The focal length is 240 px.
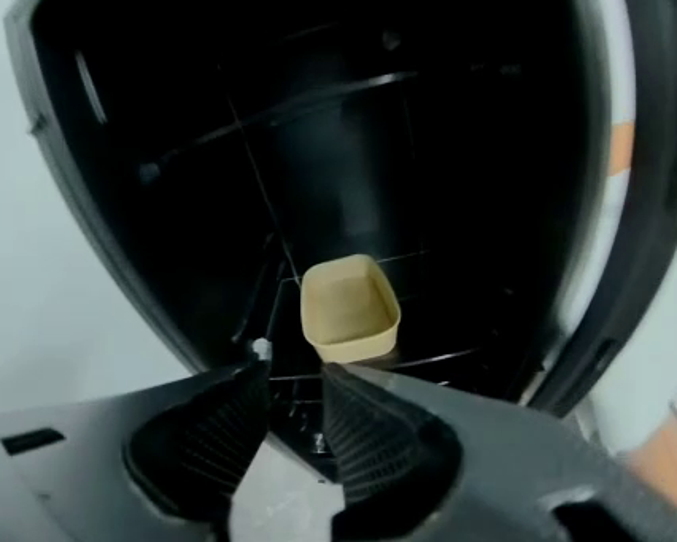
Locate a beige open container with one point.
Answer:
(350, 310)

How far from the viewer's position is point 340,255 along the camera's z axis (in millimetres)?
459

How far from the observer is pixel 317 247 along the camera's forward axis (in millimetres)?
449

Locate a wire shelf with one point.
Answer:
(420, 364)

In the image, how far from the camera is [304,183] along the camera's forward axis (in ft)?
1.253

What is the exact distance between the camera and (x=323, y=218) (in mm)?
420

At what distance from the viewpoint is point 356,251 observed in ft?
1.501

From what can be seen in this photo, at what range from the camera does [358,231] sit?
0.435m
